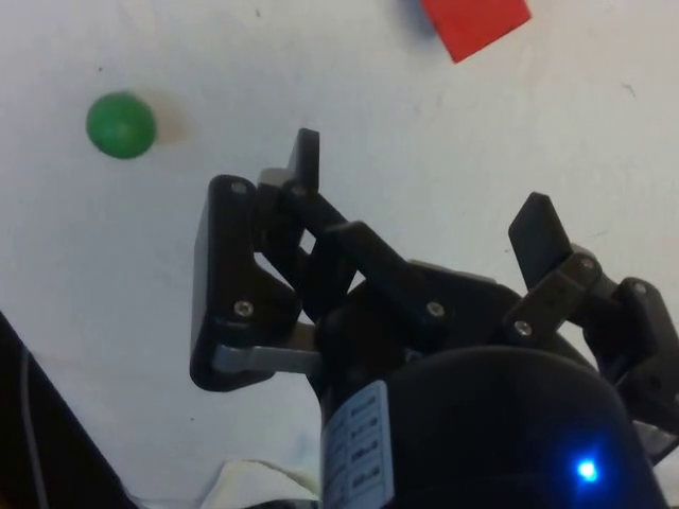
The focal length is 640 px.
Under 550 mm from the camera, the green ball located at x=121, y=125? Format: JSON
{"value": true}
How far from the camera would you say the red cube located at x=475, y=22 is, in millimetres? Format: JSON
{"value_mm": 366}
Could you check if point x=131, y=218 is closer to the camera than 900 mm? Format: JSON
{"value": true}
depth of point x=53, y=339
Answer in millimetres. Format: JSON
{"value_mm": 613}
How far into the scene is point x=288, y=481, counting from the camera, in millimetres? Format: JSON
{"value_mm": 766}
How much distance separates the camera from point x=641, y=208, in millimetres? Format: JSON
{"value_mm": 523}
